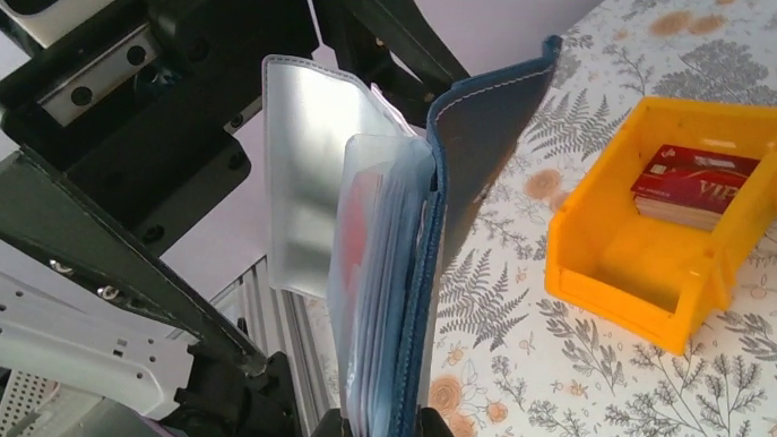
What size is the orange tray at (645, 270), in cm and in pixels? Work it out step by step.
Actual size ≈ 18.4 cm
Edge pixels: (602, 316), (749, 106)
Size in the image = √((749 − 602)² + (316 − 106)²) = 256 px
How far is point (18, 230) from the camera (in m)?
0.115
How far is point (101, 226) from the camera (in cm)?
11.9
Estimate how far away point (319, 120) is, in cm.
14.0
